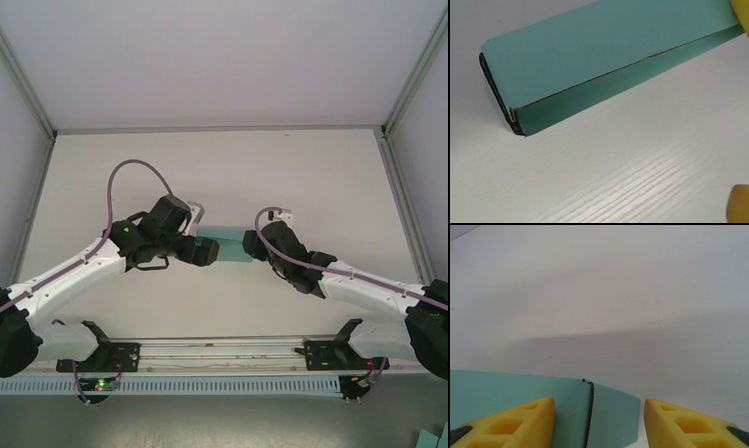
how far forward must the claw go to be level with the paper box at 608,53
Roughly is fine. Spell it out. Seven centimetres.
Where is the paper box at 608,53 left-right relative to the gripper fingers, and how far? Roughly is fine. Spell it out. Right: one centimetre.
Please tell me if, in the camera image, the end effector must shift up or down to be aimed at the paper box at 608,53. Up.
